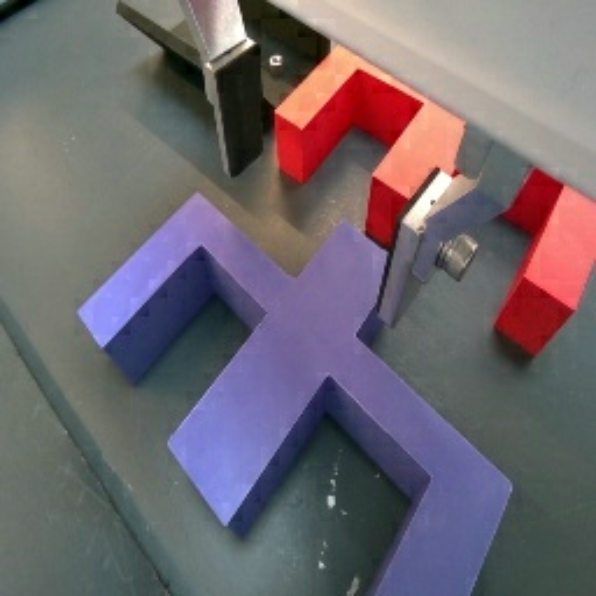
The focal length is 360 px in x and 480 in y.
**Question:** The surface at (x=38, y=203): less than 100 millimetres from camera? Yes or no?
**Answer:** No

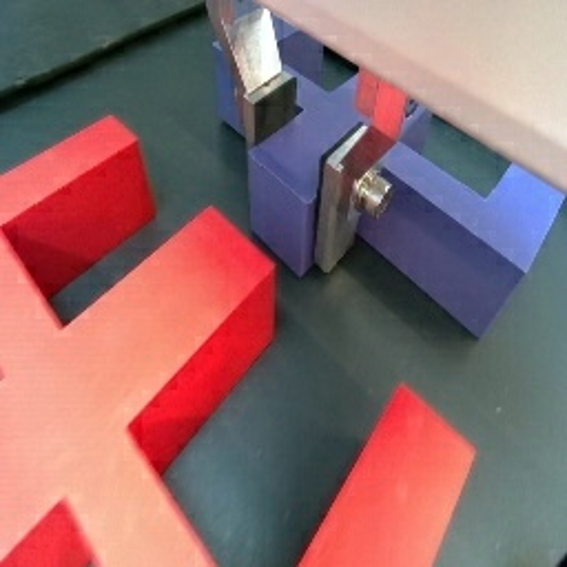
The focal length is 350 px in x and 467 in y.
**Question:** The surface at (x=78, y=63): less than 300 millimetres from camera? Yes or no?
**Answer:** Yes

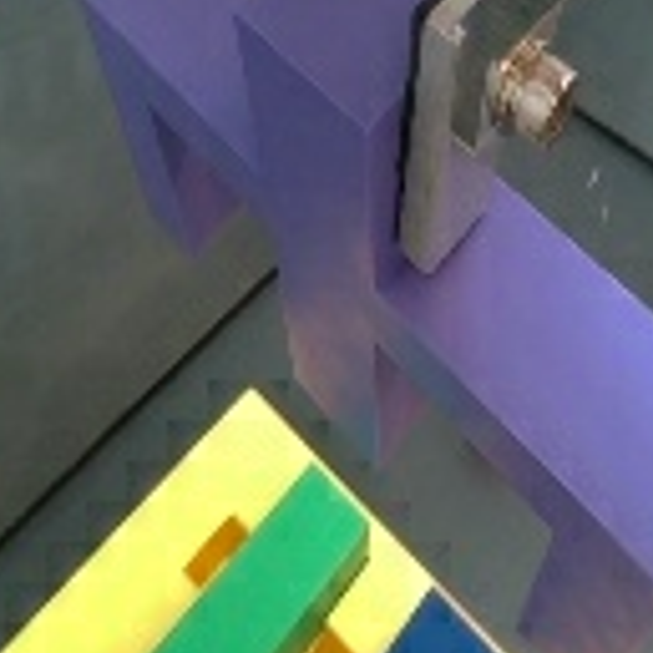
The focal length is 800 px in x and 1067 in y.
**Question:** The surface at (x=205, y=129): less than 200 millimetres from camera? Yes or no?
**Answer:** Yes

